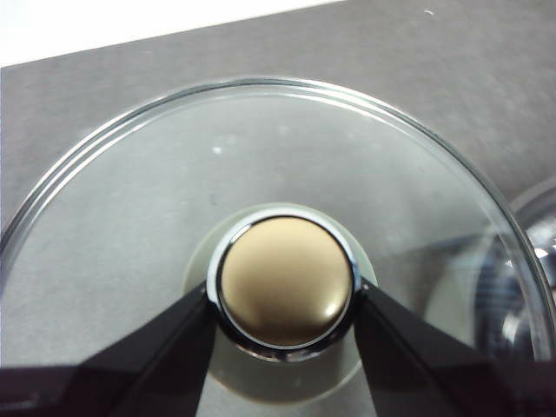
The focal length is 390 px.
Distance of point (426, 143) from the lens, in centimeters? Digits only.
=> 18
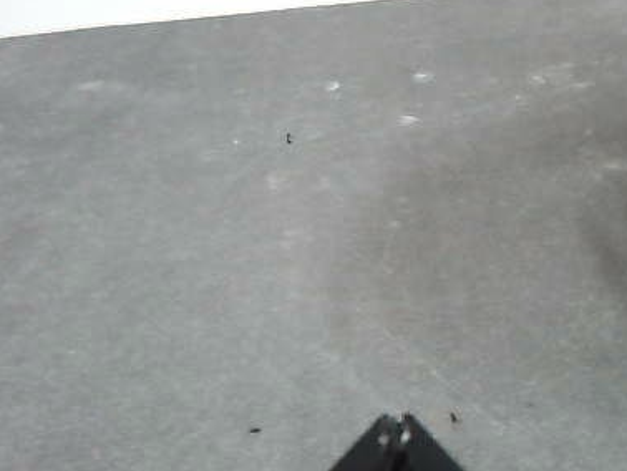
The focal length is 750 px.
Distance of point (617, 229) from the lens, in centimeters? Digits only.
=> 35
